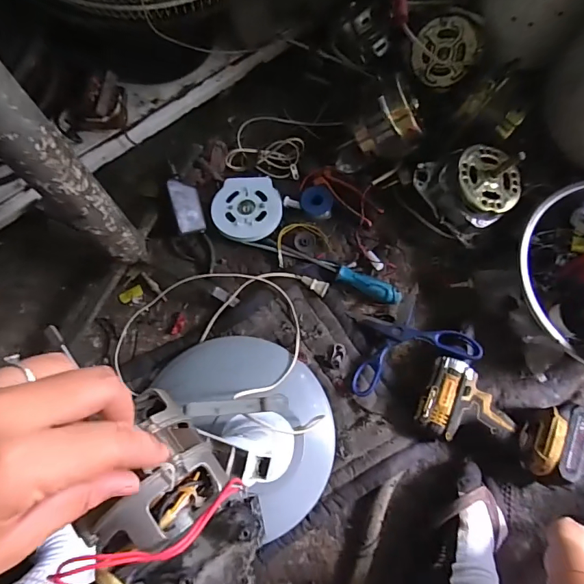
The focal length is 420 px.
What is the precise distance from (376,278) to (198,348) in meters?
0.32

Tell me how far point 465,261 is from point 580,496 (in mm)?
387

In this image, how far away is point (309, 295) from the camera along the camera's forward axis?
27.81 inches

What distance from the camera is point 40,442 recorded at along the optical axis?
15.4 cm

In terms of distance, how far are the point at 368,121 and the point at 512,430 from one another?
505 millimetres

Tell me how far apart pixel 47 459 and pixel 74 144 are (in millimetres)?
675

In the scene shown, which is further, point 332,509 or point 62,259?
point 62,259

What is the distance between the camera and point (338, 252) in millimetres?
736

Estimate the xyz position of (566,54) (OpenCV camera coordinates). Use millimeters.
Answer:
(448, -388, 696)

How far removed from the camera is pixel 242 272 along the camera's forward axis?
72.8cm

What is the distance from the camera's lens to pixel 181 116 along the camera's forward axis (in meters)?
0.78

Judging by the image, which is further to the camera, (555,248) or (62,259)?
(62,259)

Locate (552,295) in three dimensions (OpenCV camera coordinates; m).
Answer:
(0.393, 0.005, 0.641)

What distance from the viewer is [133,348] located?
693mm

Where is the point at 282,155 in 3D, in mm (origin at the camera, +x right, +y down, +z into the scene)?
(-17, -246, 766)

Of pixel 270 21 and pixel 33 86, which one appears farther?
pixel 270 21

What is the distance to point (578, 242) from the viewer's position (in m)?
0.67

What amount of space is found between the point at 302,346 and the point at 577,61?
62.2cm

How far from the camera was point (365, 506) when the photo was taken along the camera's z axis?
0.61 m

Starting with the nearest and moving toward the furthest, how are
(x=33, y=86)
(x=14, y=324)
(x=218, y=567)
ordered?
(x=218, y=567)
(x=33, y=86)
(x=14, y=324)

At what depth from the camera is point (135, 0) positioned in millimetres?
536

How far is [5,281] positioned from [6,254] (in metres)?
0.05

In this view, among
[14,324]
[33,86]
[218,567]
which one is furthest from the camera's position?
[14,324]
